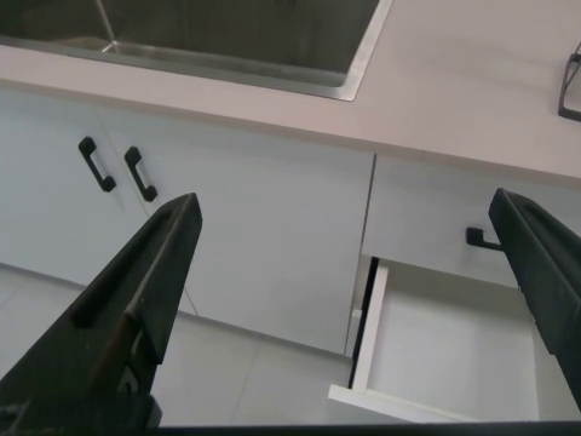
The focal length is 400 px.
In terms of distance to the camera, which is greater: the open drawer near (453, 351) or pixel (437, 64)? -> open drawer near (453, 351)
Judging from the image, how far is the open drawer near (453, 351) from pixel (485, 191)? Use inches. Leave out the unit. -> 15.0
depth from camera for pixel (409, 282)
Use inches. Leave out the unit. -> 29.8
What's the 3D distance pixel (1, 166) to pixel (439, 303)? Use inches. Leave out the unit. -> 31.7
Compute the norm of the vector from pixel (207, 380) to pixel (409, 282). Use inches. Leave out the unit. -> 22.4
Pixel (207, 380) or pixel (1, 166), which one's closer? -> pixel (1, 166)
